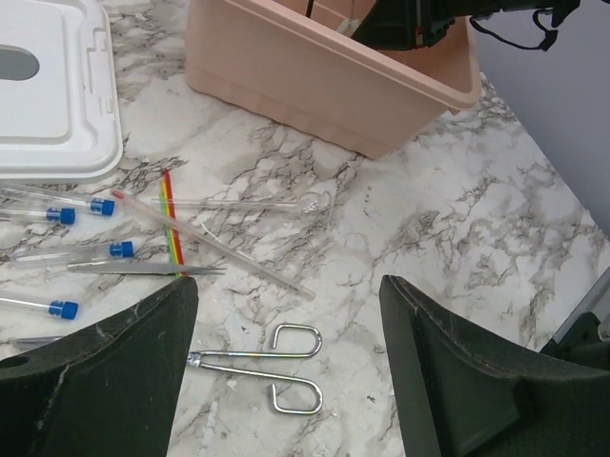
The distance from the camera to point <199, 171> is 40 centimeters.
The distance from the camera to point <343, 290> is 41 centimeters.
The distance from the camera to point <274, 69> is 38 centimeters.
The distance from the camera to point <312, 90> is 41 centimeters.
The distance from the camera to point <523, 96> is 70 centimeters.
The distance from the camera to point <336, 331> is 39 centimeters.
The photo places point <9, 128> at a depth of 33 centimeters.
